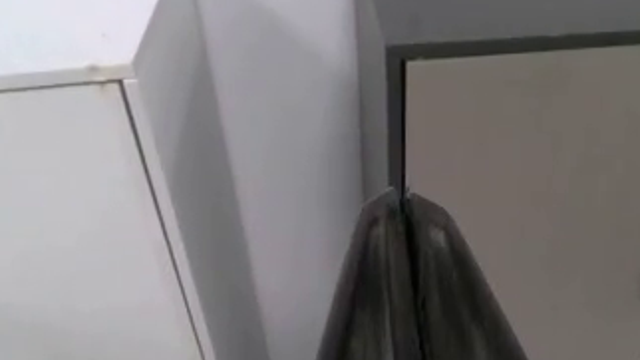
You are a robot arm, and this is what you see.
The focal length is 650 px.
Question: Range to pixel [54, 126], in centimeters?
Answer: 50.6

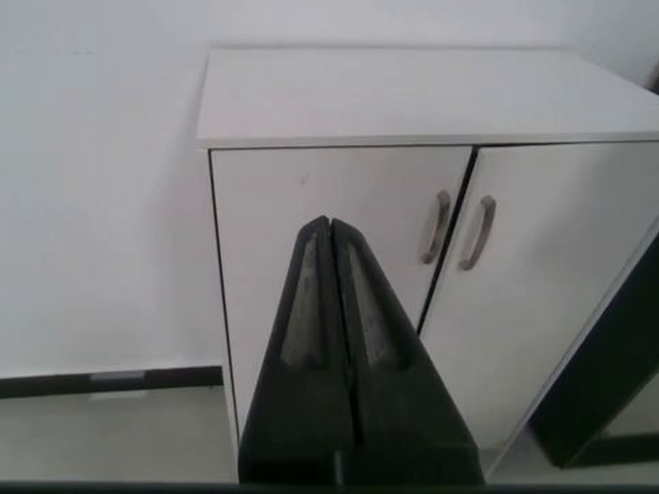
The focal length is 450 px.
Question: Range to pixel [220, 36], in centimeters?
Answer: 65.1

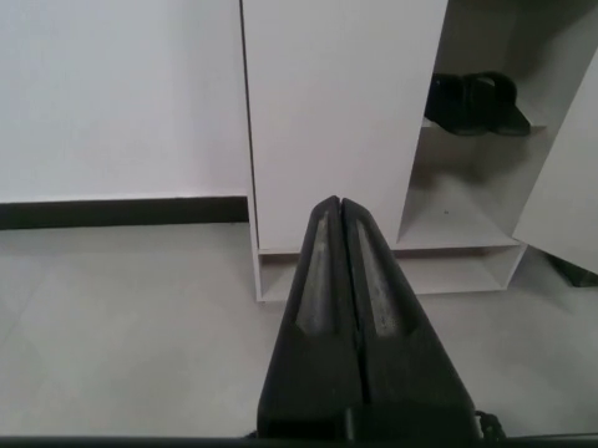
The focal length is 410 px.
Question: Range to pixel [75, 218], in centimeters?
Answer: 109.5

